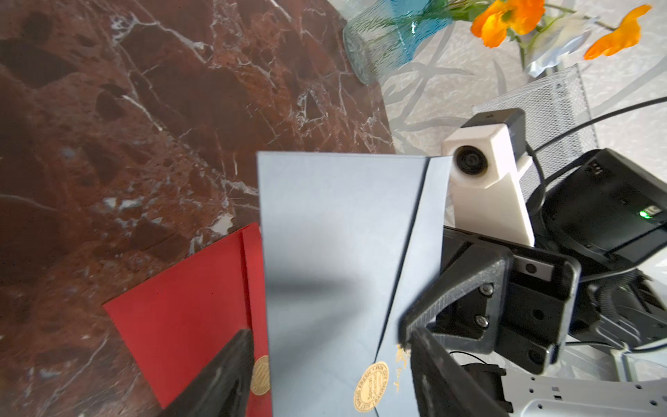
Would turning the camera to the right make the red envelope seen at (179,316) drift toward the edge of the frame?
=> yes
If the gripper was sweeping leftward in the camera view to line up with the red envelope seen at (179,316) and stopped now, which describes its error, stopped short or overshot?
=> stopped short
